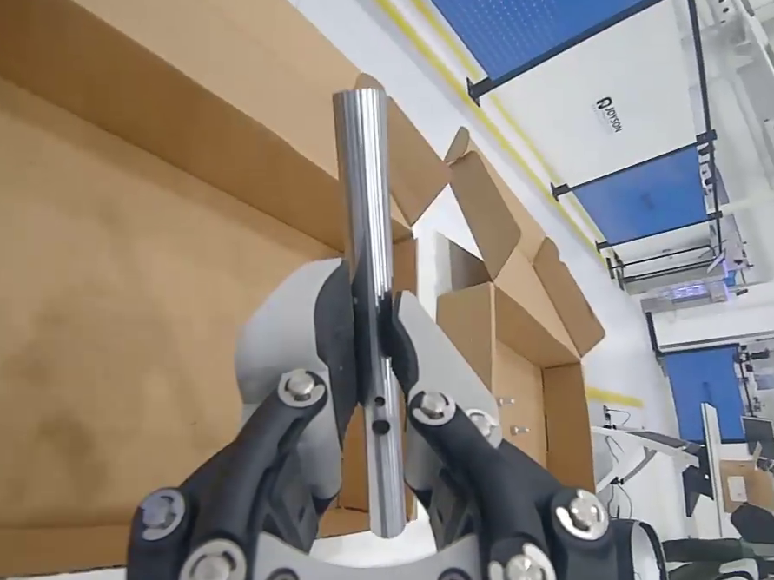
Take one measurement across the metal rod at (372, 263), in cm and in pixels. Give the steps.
Actual size ~ 14.3 cm
Opposite edges: (358, 87), (394, 536)
Apparent size = sqrt((394 - 358)**2 + (536 - 87)**2) = 450 px
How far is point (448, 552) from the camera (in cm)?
6.4
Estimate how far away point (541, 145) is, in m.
2.953
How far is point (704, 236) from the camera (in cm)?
425.2
